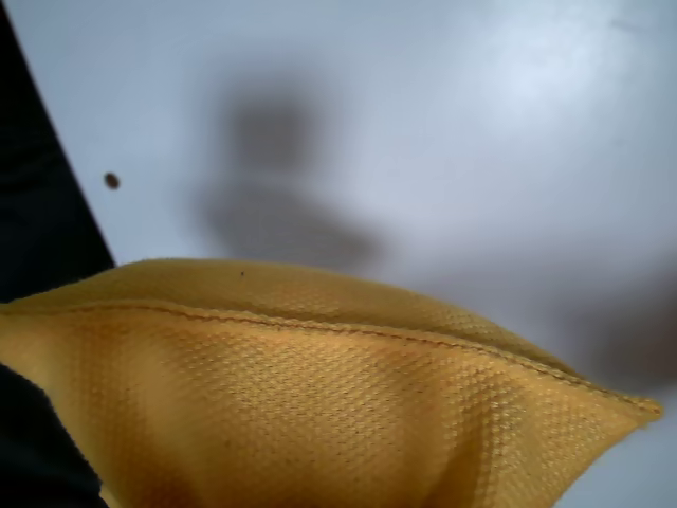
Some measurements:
distance camera pixel (x=603, y=364)
Reply in plain English.
Somewhere near 8.0 inches.
distance camera pixel (x=545, y=162)
Reply in plain English.
Somewhere near 6.4 inches.
distance camera pixel (x=660, y=477)
Reply in plain English.
Somewhere near 9.3 inches.
